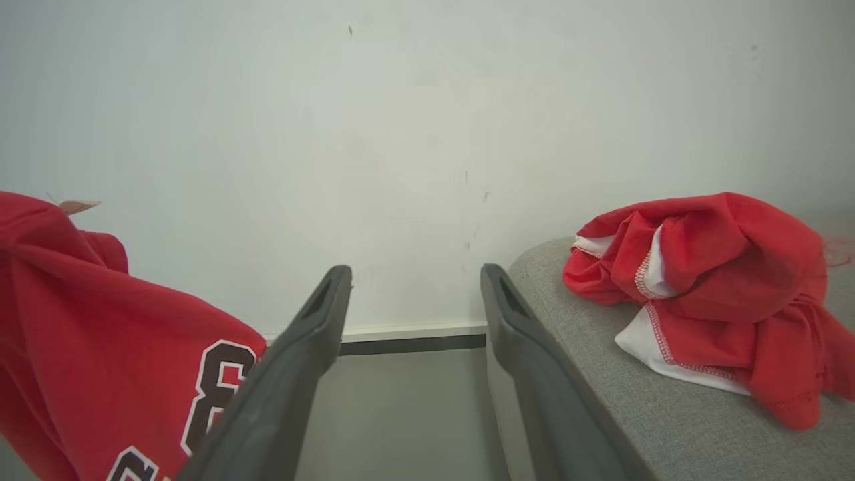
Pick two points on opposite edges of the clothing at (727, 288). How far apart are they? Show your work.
Real size ~ 12.6 cm
Endpoints: (689, 380), (764, 203)
Size in pixels = sqrt((764 - 689)**2 + (380 - 203)**2) = 192 px
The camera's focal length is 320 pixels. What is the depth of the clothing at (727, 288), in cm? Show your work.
Depth = focal length * real size / size in pixels = 320 * 12.6 / 192 = 21.0 cm
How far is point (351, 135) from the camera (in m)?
0.487
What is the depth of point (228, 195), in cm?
53.2
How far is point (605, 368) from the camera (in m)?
0.257
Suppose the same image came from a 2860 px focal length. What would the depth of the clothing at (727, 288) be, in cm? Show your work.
Depth = focal length * real size / size in pixels = 2860 * 12.6 / 192 = 187.7 cm
